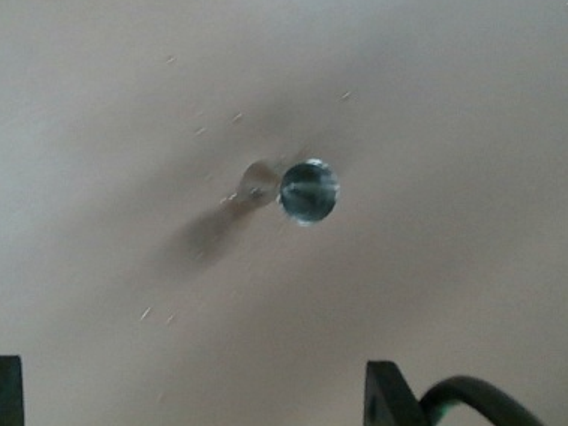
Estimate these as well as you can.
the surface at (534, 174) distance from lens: 65.2 cm
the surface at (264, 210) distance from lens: 55.8 cm
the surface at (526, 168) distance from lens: 64.8 cm
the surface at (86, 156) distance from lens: 49.9 cm
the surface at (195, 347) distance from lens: 55.2 cm
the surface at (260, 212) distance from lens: 55.6 cm
